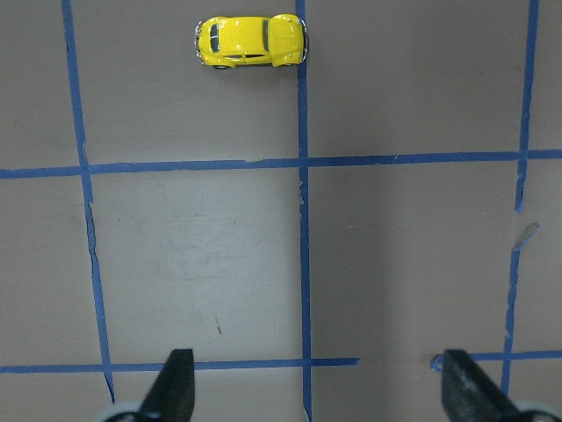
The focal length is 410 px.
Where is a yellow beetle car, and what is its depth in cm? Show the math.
Location: (229, 43)
Edge pixels: (195, 44), (307, 39)
Apparent span = √((307 − 195)² + (44 − 39)²) = 112 px
Real span ≈ 11.2 cm
Depth = focal length × real span / apparent span = 410 × 11.2 / 112 = 41.0 cm
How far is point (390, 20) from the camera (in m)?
0.418
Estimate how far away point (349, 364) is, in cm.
48.3
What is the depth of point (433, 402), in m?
0.491
